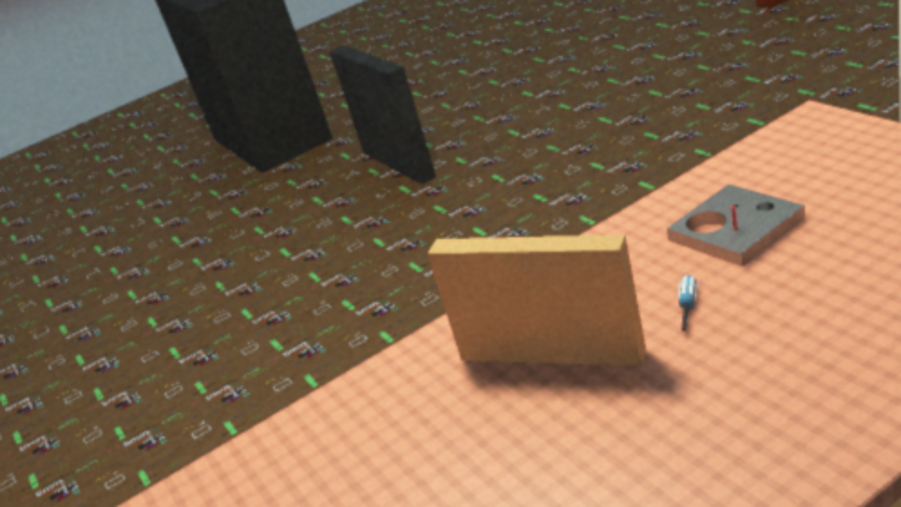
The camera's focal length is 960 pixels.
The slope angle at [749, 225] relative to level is 0°.
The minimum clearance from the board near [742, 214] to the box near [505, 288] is 0.168m.
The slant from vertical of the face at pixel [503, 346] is 0°.
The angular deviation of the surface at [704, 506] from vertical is 90°.
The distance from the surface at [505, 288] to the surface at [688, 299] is 0.201m.
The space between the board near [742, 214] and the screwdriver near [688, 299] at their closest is 0.055m.
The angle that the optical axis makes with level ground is 30°.
